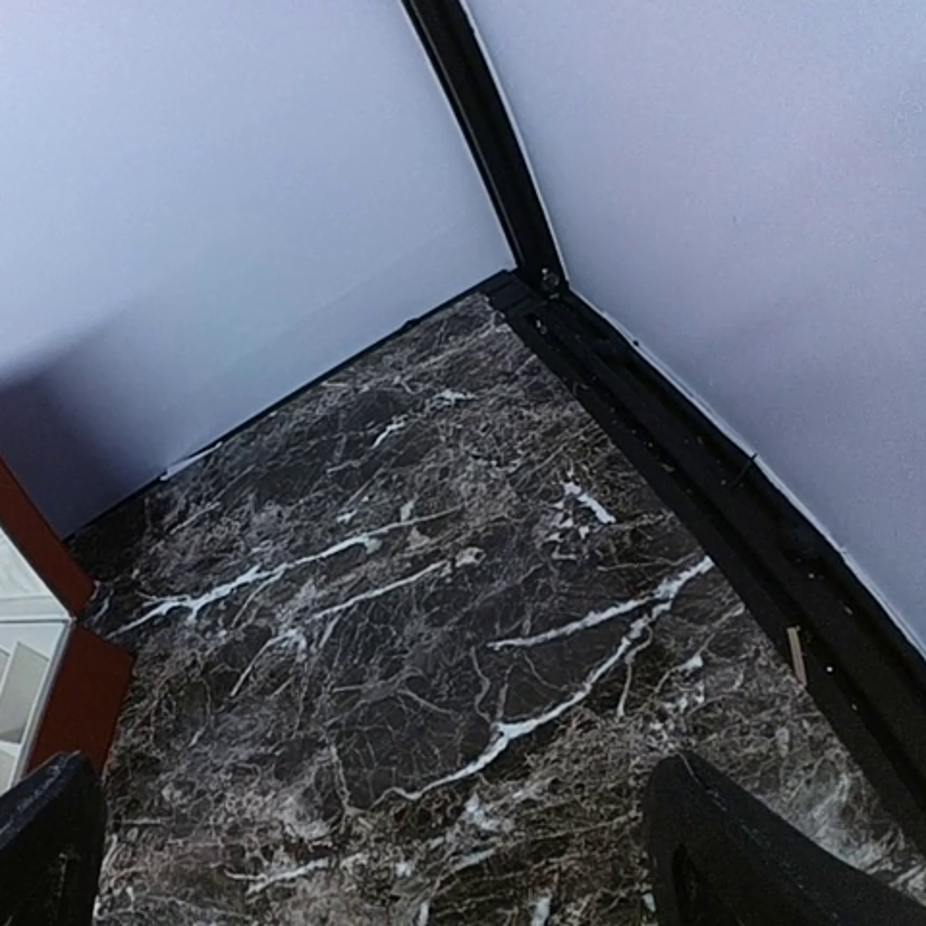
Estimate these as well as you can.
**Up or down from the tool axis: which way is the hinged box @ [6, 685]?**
down

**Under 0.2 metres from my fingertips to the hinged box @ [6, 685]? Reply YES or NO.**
NO

